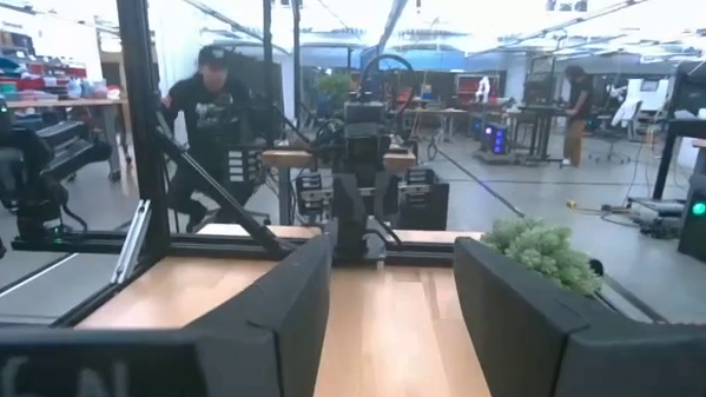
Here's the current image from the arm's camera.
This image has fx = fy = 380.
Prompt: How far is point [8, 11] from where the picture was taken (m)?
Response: Around 3.872 metres.

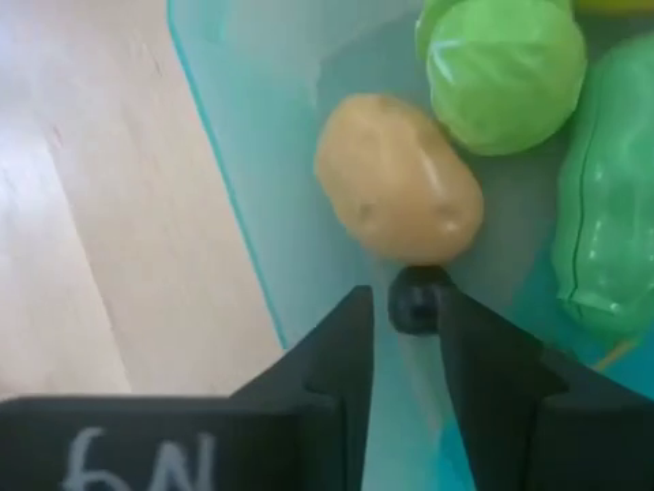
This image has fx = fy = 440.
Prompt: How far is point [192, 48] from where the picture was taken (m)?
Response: Around 0.190 metres.

